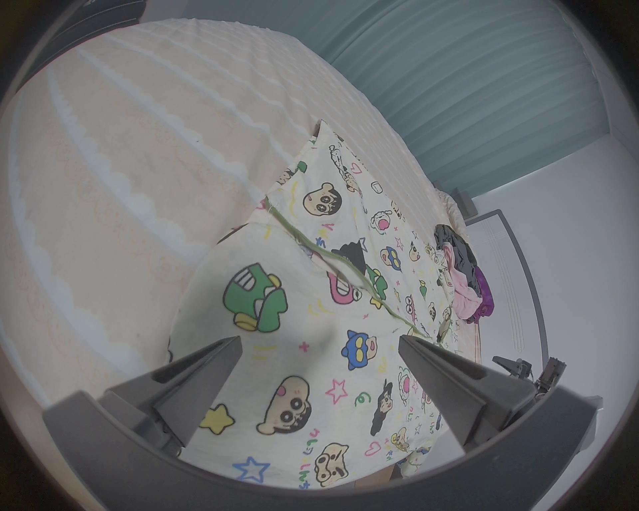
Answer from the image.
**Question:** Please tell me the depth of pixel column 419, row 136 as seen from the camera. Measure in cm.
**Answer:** ~109.0 centimetres

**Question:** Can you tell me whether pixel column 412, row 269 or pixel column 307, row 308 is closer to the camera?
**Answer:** pixel column 307, row 308

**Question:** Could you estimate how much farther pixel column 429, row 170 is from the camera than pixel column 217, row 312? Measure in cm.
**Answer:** ~121.9 centimetres

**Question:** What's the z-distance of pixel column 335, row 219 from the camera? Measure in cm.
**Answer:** ~17.3 centimetres

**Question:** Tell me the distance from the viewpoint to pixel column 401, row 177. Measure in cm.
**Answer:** ~50.8 centimetres

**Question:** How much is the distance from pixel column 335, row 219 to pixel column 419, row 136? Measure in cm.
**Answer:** ~151.8 centimetres

